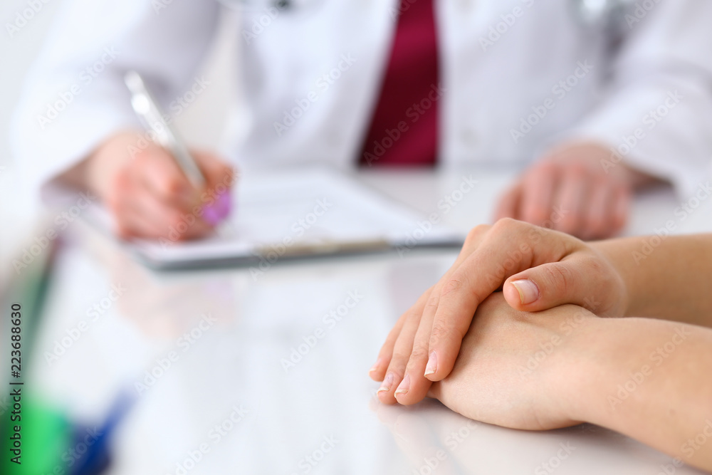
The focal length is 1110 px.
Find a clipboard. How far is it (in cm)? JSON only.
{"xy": [301, 223], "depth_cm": 78.5}
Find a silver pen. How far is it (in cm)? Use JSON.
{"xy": [162, 127], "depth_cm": 79.4}
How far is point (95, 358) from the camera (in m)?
0.57
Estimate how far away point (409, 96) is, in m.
1.05
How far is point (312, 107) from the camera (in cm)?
106.0
